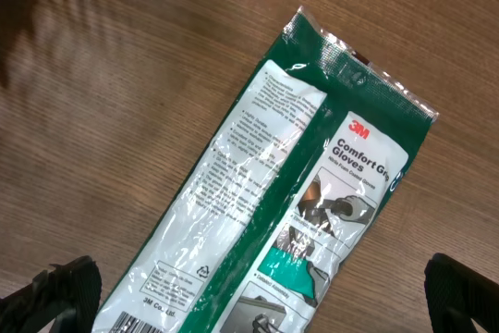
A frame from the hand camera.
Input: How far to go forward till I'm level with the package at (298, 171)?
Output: 125 millimeters
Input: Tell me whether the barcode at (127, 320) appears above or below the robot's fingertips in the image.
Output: below
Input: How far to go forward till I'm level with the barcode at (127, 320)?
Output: 53 millimeters
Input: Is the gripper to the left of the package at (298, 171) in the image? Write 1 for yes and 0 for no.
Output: 1
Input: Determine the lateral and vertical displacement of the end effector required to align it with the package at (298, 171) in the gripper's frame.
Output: 21 millimeters right, 27 millimeters down
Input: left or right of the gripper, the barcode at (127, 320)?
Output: left
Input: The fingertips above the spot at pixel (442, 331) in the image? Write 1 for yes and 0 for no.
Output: 1
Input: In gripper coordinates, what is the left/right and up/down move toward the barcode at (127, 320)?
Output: 88 millimeters left, 95 millimeters down
